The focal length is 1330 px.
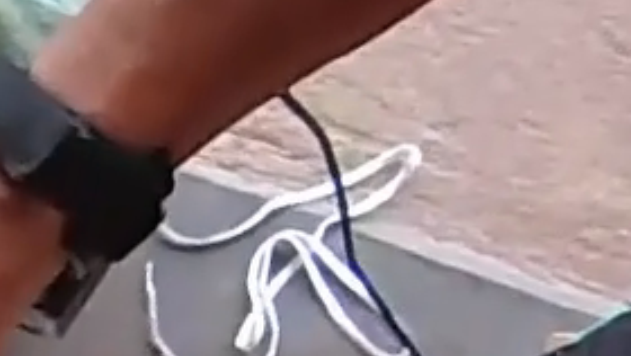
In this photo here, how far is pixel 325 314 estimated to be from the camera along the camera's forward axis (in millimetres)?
995

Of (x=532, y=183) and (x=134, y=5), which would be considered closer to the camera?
(x=134, y=5)

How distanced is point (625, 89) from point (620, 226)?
11.0 centimetres

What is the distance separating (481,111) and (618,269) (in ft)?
0.534

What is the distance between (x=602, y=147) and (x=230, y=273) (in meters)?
0.307

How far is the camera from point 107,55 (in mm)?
349

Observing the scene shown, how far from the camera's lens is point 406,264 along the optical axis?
1009mm

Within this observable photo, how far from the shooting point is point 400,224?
103.1 cm

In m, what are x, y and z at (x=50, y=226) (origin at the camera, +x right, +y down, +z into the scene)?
(-0.068, 0.012, 0.340)

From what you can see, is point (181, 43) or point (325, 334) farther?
point (325, 334)

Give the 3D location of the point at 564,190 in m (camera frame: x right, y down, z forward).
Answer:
(0.194, 0.010, 1.042)

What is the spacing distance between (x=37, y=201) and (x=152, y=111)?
0.124 ft

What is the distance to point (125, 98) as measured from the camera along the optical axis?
13.50 inches

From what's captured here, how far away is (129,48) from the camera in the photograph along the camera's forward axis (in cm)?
34.9

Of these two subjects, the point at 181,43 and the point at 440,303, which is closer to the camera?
the point at 181,43

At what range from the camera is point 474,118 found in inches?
41.64

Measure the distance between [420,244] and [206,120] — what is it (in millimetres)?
677

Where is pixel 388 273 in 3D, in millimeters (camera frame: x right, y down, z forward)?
(55, 72, 1006)

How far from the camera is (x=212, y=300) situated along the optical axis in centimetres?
100.2

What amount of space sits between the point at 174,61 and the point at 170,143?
0.88 inches

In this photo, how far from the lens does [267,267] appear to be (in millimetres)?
1014
